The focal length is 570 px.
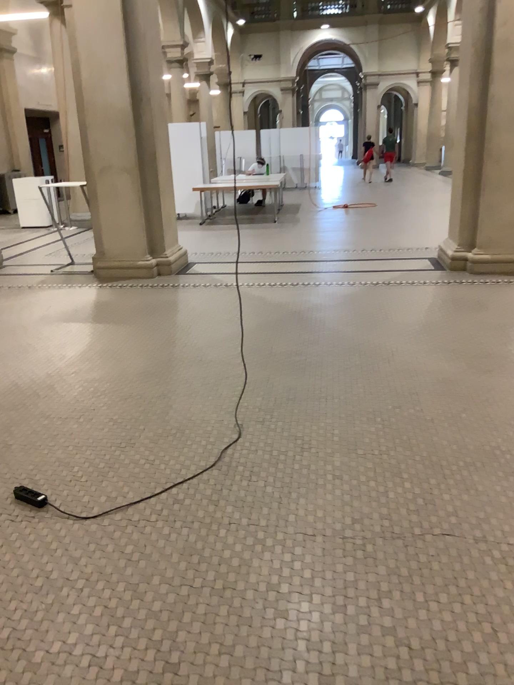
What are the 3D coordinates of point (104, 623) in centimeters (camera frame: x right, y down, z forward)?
(-50, 96, 190)

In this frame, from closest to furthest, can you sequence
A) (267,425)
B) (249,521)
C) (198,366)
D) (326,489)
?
(249,521) → (326,489) → (267,425) → (198,366)

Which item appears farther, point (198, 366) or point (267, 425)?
point (198, 366)

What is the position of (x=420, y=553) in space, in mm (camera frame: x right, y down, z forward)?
(619, 825, 2158)

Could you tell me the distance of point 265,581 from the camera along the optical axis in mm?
2061

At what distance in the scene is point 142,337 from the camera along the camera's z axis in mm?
4676

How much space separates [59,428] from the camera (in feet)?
10.6

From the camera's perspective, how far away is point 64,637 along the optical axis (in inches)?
73.4

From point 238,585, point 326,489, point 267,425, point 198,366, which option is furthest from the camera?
point 198,366

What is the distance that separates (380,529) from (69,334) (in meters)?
3.36

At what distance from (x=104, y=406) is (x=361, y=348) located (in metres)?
1.90

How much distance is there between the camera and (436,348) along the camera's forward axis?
4.17 meters

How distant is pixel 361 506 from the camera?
8.05 feet

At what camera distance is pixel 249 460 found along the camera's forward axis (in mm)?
2832

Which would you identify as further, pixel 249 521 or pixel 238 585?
pixel 249 521

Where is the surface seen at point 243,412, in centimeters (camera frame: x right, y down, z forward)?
(-7, 45, 333)

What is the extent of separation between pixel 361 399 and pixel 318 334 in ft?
3.94

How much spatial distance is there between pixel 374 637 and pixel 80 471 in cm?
161

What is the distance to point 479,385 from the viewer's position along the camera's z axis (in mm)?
3535

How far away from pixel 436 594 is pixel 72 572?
4.32 feet

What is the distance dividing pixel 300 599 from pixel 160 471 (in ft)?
3.42

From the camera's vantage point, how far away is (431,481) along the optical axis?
260 cm
